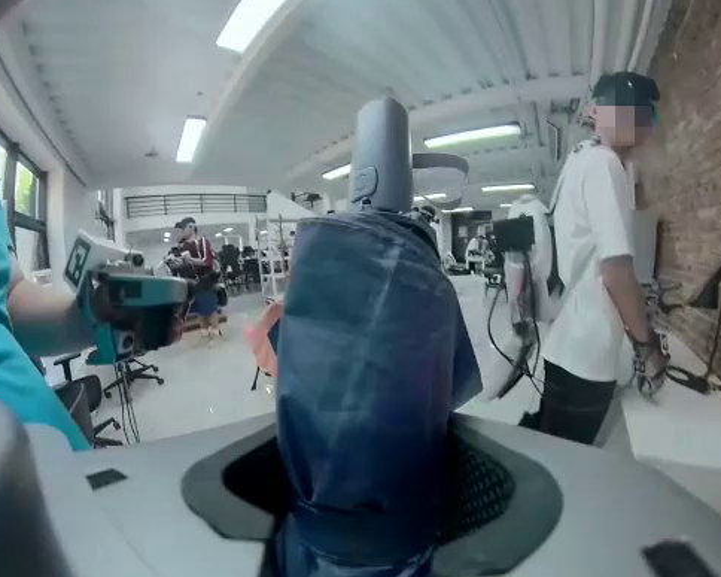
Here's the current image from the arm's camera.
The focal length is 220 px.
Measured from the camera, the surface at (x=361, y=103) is 2.34 m away.
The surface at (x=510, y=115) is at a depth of 2.23 m.
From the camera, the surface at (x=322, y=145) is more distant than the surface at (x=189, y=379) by 1.53 m.
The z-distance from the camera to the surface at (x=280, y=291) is 4.67 m.
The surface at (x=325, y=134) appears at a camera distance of 3.10 m.
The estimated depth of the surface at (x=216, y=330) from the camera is 3.22 m.
